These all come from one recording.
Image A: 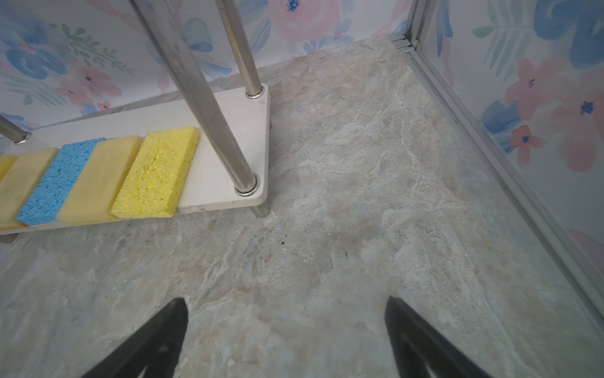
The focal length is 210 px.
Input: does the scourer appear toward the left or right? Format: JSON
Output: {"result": "left"}
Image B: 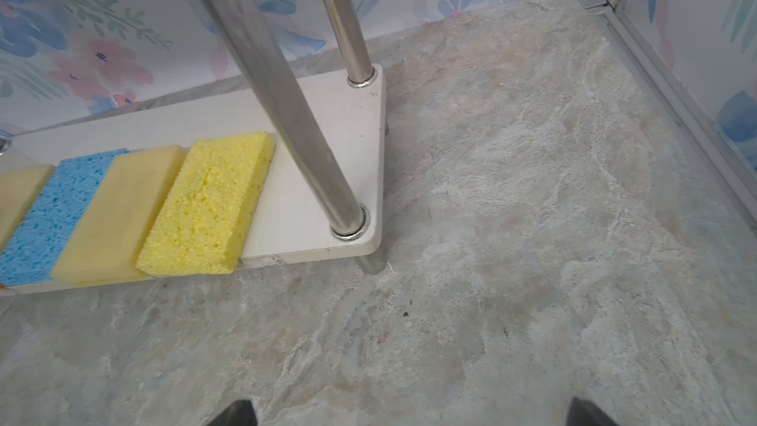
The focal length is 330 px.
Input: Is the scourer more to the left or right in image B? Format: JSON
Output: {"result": "left"}
